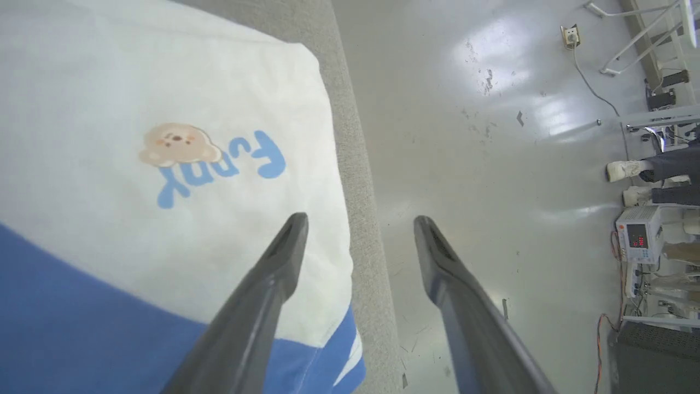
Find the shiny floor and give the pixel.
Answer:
[491, 163]

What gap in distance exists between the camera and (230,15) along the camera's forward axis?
0.513 ft

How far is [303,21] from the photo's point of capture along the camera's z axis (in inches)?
7.54

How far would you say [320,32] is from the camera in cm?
20.3

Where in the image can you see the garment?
[164,82]

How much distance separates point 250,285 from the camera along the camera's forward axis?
73 millimetres
